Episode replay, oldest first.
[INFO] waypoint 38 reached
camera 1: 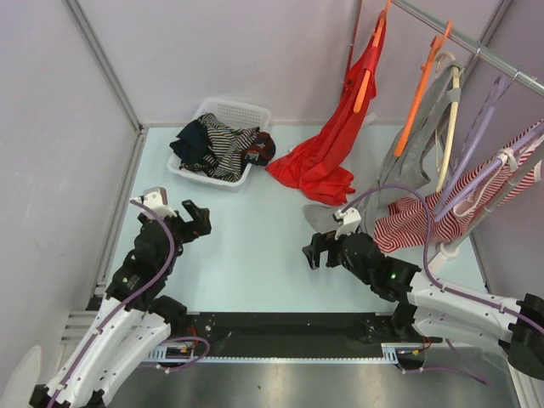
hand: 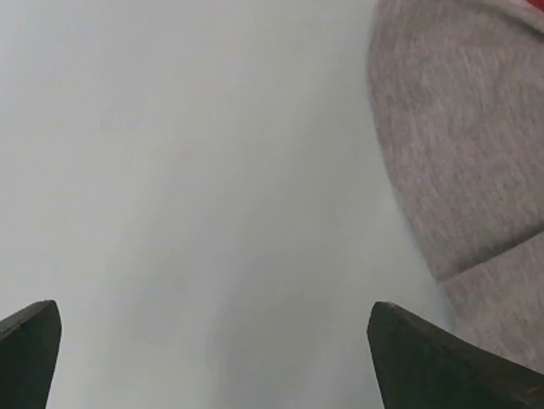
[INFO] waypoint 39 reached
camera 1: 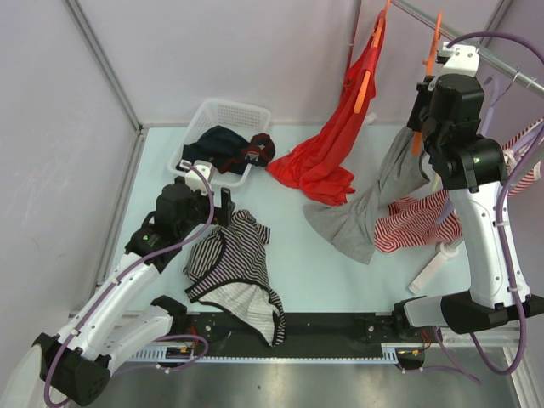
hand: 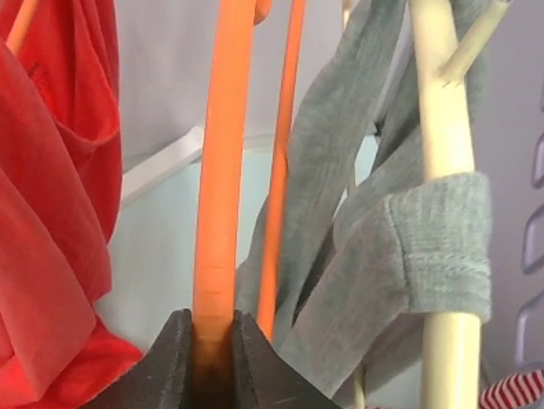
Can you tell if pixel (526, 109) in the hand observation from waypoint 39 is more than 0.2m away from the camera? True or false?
True.
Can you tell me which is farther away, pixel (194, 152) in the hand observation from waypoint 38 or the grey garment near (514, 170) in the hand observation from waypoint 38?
Pixel (194, 152) in the hand observation from waypoint 38.
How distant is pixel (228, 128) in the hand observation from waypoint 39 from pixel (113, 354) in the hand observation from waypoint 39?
About 0.474m.
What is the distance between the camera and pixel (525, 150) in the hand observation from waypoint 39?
About 0.554m.
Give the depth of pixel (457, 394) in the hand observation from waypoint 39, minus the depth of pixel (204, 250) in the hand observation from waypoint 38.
-0.150m.
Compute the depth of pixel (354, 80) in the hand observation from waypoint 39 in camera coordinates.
About 0.205m.
